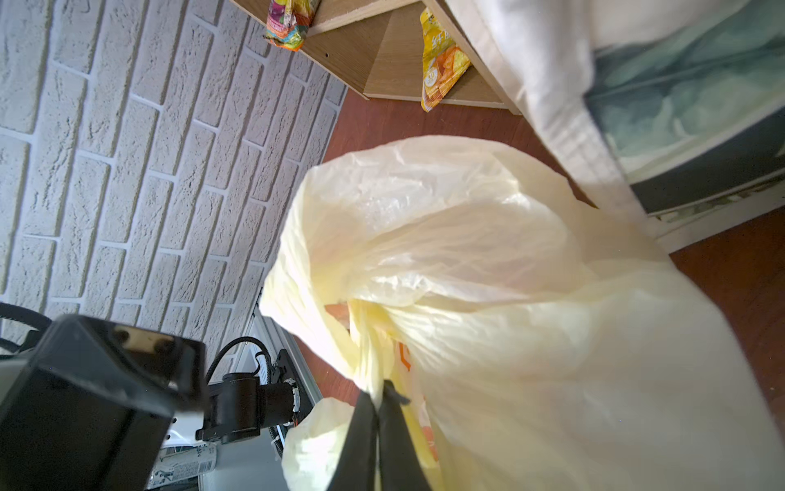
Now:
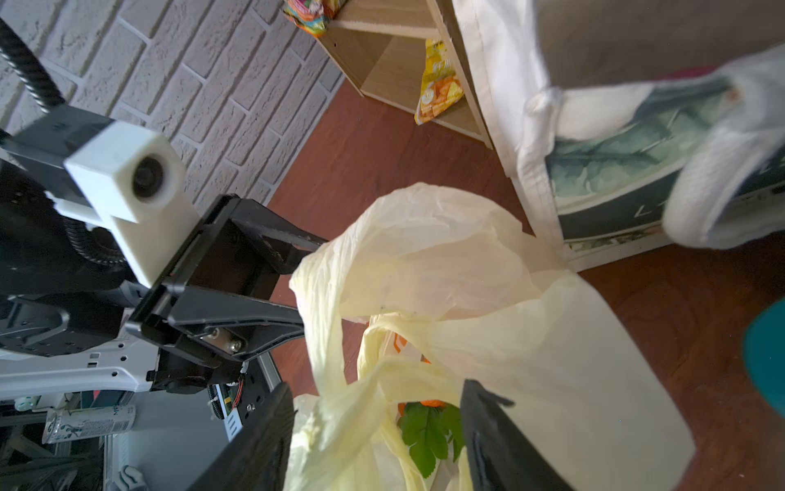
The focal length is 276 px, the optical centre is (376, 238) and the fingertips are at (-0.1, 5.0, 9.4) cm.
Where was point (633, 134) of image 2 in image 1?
[758, 11]
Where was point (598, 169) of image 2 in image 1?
[693, 94]
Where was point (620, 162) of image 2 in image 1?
[739, 69]
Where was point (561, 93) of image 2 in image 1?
out of view
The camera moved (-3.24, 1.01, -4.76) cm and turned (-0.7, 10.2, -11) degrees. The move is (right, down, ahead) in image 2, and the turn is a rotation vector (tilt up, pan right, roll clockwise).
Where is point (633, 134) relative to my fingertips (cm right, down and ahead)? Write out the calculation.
In image 1: (758, 11)
Lens distortion: small, but non-square pixels can throw off triangulation
Depth ≈ 13.6 cm
Right of the camera ≈ 12.7 cm
Down from the camera ≈ -4.8 cm
Offset = (right, down, depth) − fingertips = (12.7, -4.8, 13.6) − (-0.1, 5.0, 9.4) = (12.8, -9.8, 4.2) cm
Is that point where the fingertips would close? no
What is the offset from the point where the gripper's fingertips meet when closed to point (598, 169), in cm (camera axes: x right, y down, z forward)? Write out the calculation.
In image 1: (693, 94)
Lens distortion: small
With the camera's turn undone = (693, 94) rotated by (0.7, -10.2, 11) degrees = (616, 163)
Shift in x = 616 − 598 = 18 px
Pixels from centre = 616 − 376 = 240 px
Depth = (focal length × move right − pixels from centre × move ahead) / shift = (276 × (-3.24) − 240 × (-4.76)) / 18 = (-894.24 − (-1142.4)) / 18 = 248.16 / 18 = 13.8 cm
Right of the camera ≈ 11.2 cm
Down from the camera ≈ -3.2 cm
Offset = (right, down, depth) − fingertips = (11.2, -3.2, 13.8) − (-0.1, 5.0, 9.4) = (11.3, -8.2, 4.4) cm
Is that point where the fingertips would close? no
